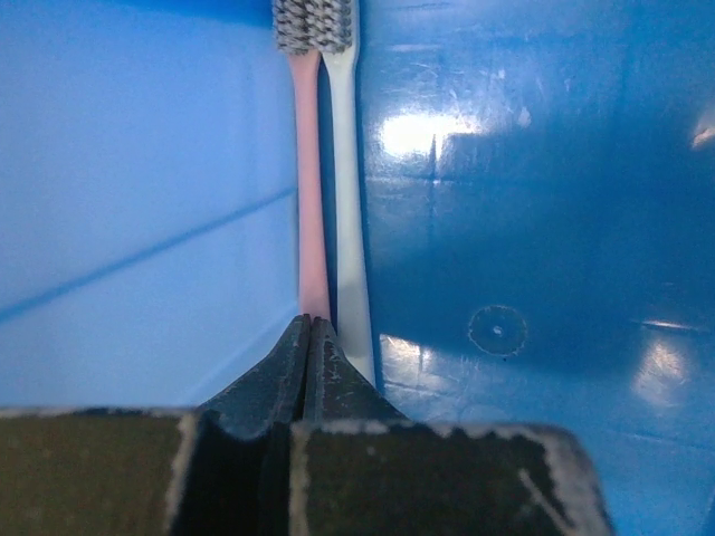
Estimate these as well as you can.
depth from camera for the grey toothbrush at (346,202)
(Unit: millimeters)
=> 141 mm
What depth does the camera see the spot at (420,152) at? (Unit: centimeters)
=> 13.2 cm
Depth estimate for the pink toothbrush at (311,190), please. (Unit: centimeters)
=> 14.3 cm
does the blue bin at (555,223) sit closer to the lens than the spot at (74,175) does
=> no
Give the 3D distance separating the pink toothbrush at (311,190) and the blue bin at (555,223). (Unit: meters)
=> 0.068 m
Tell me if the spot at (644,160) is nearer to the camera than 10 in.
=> yes
